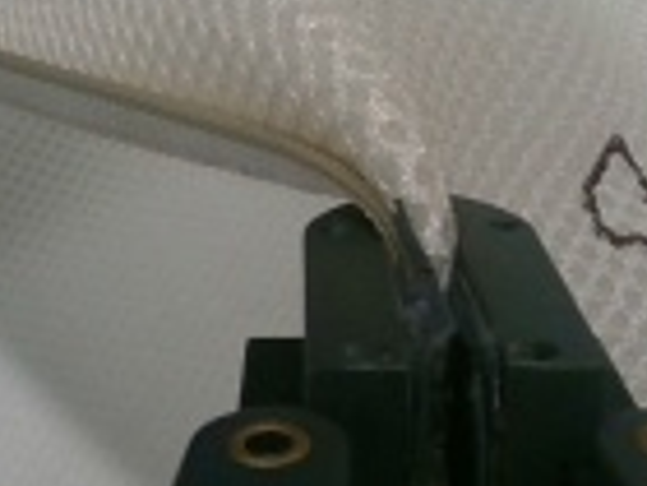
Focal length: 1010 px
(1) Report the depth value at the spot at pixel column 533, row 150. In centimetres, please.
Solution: 19.2
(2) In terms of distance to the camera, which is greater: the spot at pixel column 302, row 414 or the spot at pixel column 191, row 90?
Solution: spot at pixel column 191, row 90
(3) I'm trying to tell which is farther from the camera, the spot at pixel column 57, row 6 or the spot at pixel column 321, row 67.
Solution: spot at pixel column 57, row 6
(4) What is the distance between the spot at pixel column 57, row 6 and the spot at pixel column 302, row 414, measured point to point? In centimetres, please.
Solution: 11.7
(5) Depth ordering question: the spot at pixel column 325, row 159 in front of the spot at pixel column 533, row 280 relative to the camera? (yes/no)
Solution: no
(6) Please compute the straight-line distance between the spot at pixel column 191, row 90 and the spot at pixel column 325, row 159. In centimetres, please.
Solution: 3.5
